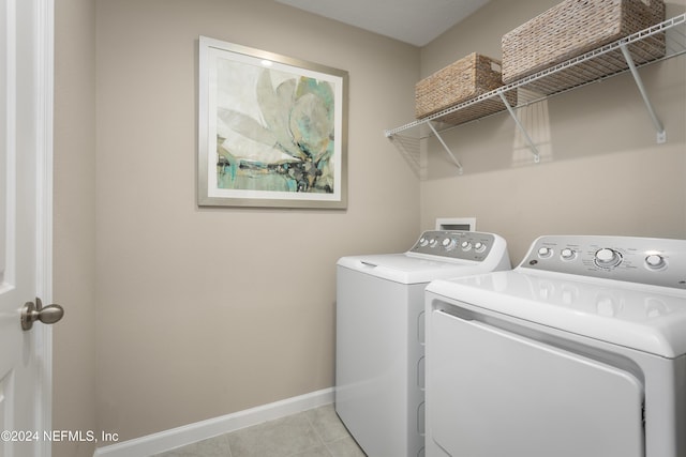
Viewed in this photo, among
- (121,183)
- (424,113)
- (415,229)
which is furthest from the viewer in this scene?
(415,229)

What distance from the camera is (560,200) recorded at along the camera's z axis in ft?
4.94

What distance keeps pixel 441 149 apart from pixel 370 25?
92 cm

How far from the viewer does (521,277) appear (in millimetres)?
1203

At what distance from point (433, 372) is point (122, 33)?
1.99 meters

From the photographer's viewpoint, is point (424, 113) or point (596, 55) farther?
point (424, 113)

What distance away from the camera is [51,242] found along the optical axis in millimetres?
896

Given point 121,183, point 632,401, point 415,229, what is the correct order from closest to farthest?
point 632,401, point 121,183, point 415,229

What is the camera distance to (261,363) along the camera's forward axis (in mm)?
1832

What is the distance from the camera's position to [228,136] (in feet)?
5.60

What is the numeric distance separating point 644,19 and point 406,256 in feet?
4.39

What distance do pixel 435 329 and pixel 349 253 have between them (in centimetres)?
102

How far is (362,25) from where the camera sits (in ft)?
6.77

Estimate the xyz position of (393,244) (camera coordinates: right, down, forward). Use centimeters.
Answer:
(36, 11, 224)

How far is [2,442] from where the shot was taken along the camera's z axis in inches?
26.0

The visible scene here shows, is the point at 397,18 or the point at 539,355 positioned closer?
the point at 539,355

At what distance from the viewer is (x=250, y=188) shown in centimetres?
177

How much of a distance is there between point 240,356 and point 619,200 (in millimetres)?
1947

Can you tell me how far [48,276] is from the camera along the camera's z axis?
0.88 meters

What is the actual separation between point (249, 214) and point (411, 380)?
1.17 meters

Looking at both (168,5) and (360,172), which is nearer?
(168,5)

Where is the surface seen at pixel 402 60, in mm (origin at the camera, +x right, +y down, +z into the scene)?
(422, -1193, 2268)

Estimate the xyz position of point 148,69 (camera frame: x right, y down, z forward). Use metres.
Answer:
(-0.94, -0.77, 1.54)
